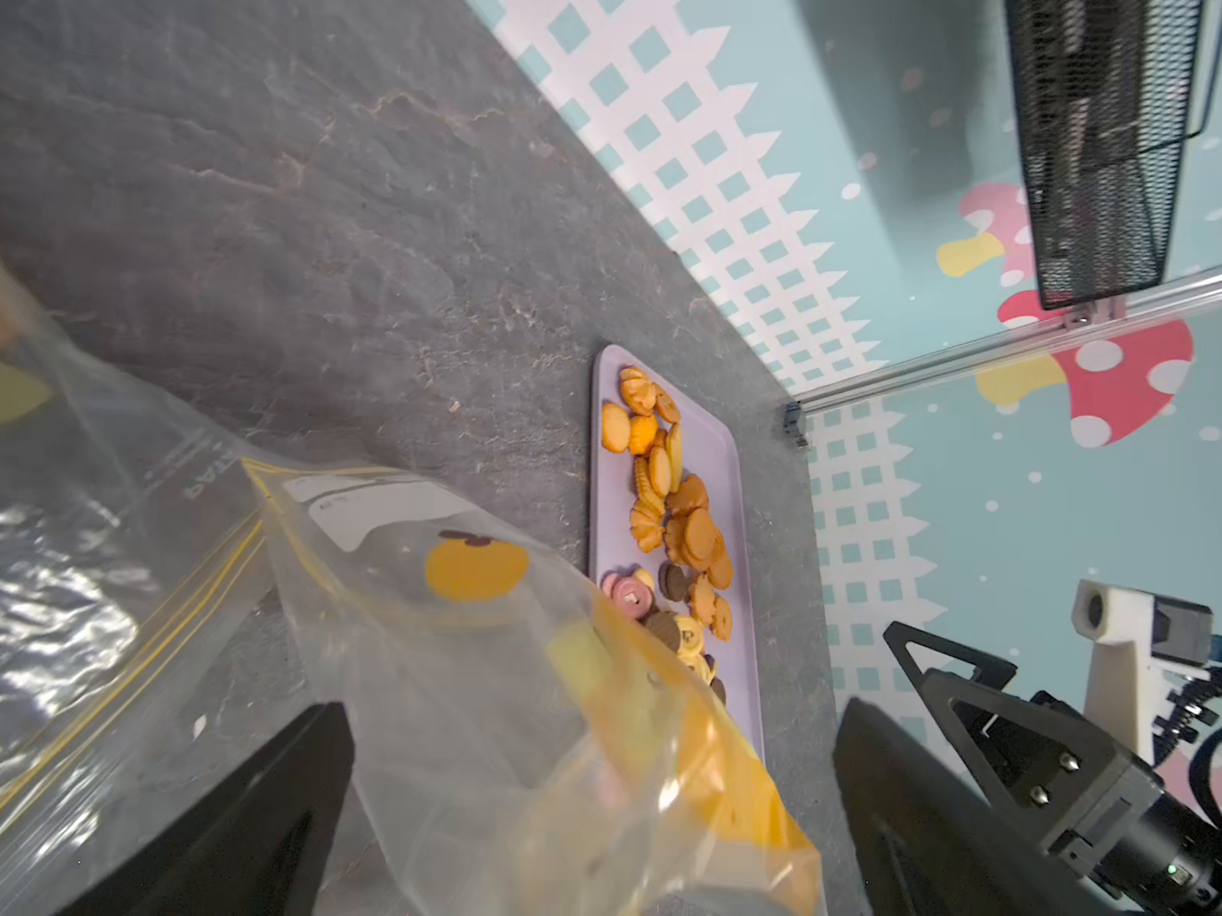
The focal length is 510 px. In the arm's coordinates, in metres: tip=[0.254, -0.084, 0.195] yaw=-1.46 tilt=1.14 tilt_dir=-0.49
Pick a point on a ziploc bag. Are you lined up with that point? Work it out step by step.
Ziploc bag: pixel (58, 571)
Spot straight below the gripper: (230, 696)
Error right in the image: about -0.061 m
Error up in the image: about 0.039 m
Image right, in the arm's axes = (cos(yaw), sin(yaw)) = (cos(-1.46), sin(-1.46)) = (0.111, -0.994)
Image up, in the arm's axes = (-sin(yaw), cos(yaw)) = (0.994, 0.111)
Move = error right * image right + error up * image up = -0.061 * (0.111, -0.994) + 0.039 * (0.994, 0.111) = (0.032, 0.065) m
Target = tip + move = (0.254, -0.084) + (0.032, 0.065) = (0.286, -0.019) m
Distance to move = sqrt(0.032^2 + 0.065^2) = 0.072 m
Lined up (within 0.02 m)? 0.072 >= 0.02, so no
